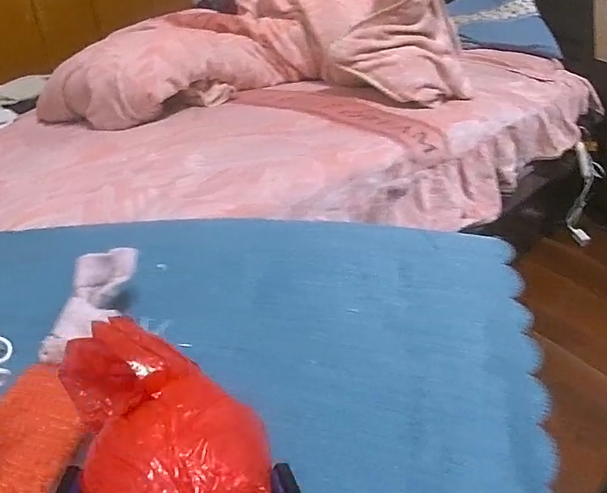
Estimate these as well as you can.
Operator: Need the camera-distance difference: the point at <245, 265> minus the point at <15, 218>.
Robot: around -9.2 in
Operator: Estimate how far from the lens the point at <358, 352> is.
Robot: around 10.3 in
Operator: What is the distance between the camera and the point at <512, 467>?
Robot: around 7.8 in
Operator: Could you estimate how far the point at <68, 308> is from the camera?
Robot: around 9.9 in
